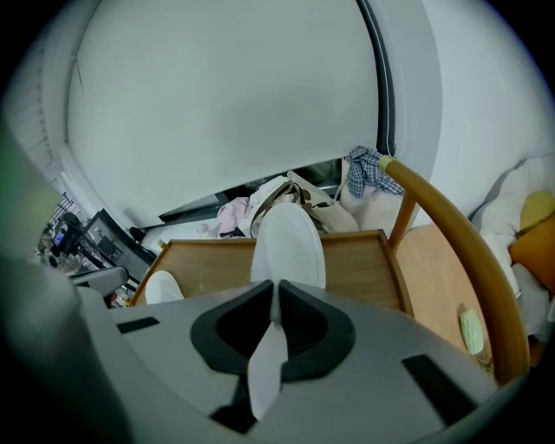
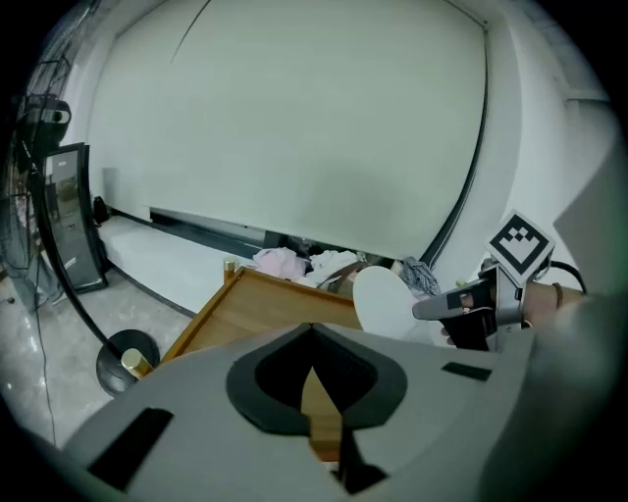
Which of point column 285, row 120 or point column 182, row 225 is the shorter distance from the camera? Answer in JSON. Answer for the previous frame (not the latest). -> {"answer": "point column 285, row 120"}
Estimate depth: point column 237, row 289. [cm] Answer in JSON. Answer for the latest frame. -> {"answer_cm": 26.5}
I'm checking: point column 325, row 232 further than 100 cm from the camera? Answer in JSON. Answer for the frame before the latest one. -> {"answer": false}
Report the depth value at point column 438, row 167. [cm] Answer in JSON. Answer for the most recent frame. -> {"answer_cm": 50.4}
